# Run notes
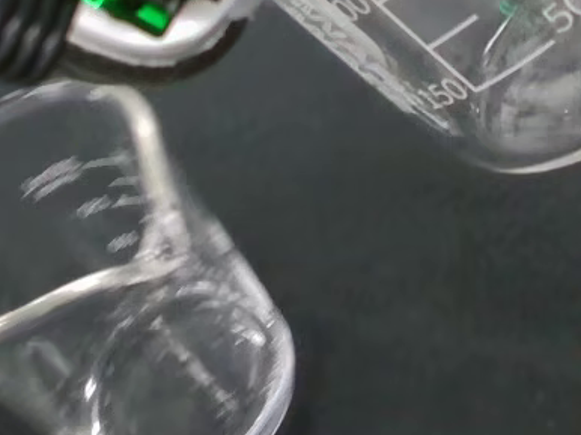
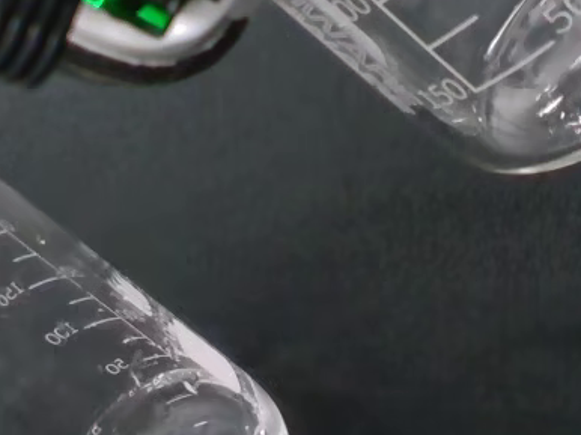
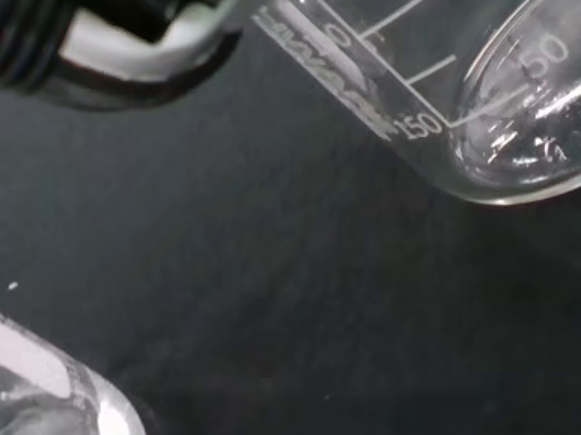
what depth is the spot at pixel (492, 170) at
roughly 14.7 centimetres
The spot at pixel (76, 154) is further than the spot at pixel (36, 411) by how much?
roughly 12.2 centimetres
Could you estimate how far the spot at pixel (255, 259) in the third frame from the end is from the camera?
roughly 29.2 centimetres
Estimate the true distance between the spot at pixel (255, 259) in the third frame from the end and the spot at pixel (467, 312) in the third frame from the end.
roughly 7.1 centimetres
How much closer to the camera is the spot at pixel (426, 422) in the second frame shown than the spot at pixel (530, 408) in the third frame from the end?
4.7 centimetres
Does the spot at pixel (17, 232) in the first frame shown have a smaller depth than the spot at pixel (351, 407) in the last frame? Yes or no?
no
